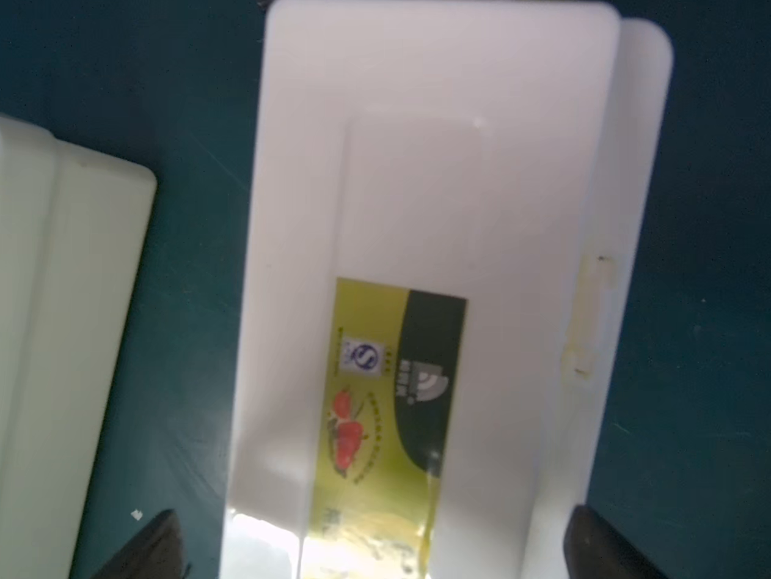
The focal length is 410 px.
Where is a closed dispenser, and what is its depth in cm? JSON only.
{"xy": [412, 183], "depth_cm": 8.7}
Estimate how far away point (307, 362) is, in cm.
9.4
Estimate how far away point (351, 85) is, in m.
0.089
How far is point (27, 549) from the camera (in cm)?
20.2
